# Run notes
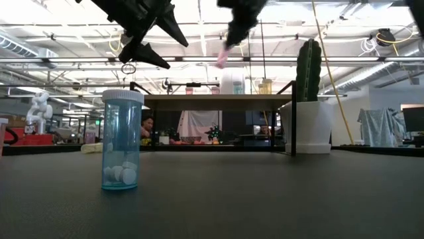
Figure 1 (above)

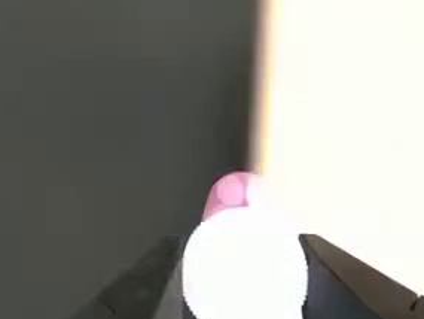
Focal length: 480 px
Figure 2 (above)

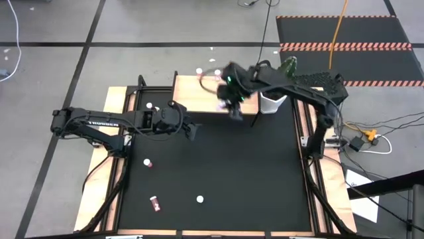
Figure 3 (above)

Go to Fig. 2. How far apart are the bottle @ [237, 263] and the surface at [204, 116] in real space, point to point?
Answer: 0.289 meters.
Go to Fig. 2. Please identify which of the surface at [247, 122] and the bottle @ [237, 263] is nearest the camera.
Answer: The bottle @ [237, 263].
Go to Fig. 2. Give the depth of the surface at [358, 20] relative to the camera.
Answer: 0.250 meters.
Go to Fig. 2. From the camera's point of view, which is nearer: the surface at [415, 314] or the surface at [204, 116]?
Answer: The surface at [415, 314].
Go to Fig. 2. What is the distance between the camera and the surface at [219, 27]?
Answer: 0.402 meters.
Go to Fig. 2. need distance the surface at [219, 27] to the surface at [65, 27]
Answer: 0.124 meters.
